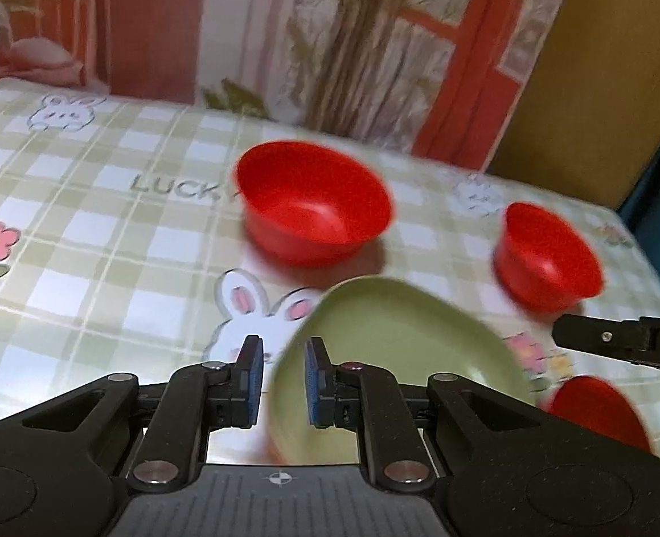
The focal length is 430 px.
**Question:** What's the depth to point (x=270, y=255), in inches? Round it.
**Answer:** 12 inches.

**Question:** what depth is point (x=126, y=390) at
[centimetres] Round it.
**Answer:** 8 centimetres.

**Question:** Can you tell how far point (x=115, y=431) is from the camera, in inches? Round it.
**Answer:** 3 inches.

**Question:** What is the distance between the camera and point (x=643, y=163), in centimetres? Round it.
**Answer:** 52 centimetres.

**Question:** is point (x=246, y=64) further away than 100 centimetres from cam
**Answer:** No.

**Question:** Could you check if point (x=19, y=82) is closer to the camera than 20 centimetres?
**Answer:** No.

